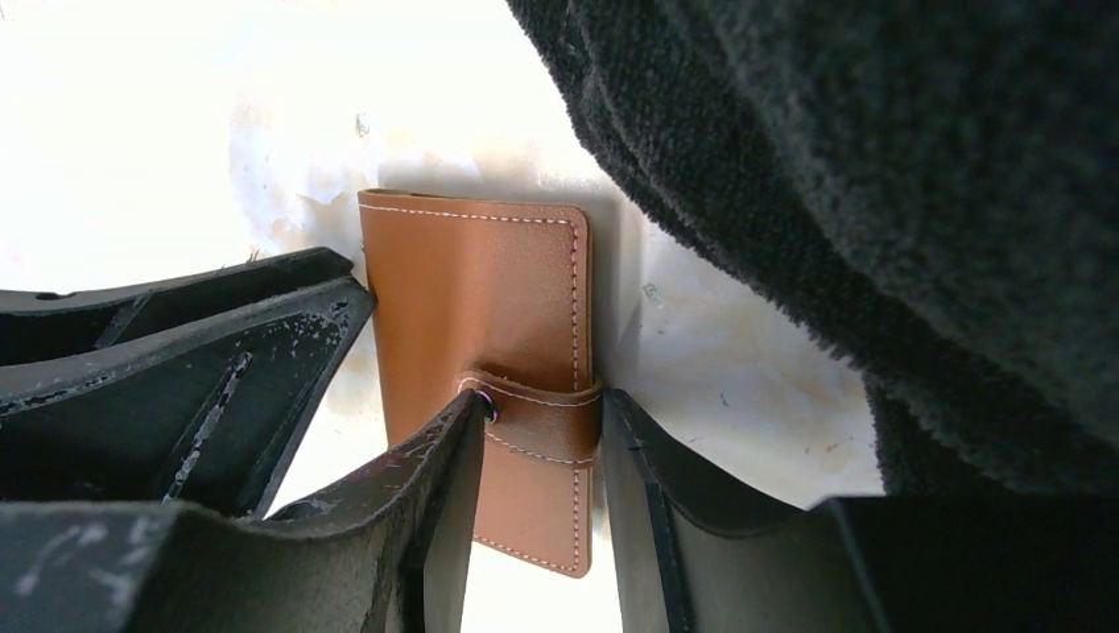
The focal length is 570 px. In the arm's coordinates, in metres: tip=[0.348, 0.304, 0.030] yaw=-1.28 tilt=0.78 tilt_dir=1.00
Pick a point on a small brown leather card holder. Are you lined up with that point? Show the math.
Small brown leather card holder: at (479, 264)
Spot straight below the gripper: (546, 398)
Gap right in the picture: about -0.023 m
Gap up in the picture: about 0.033 m
Picture right, in the arm's axes = (cos(yaw), sin(yaw)) = (cos(-1.28), sin(-1.28)) = (0.287, -0.958)
Picture up, in the arm's axes = (-sin(yaw), cos(yaw)) = (0.958, 0.287)
Move = gap right * picture right + gap up * picture up = -0.023 * (0.287, -0.958) + 0.033 * (0.958, 0.287) = (0.025, 0.032) m
Target = tip + move = (0.348, 0.304) + (0.025, 0.032) = (0.373, 0.336) m
Length of the move = sqrt(0.025^2 + 0.032^2) = 0.041 m
Lined up (within 0.02 m)? 0.041 >= 0.02, so no
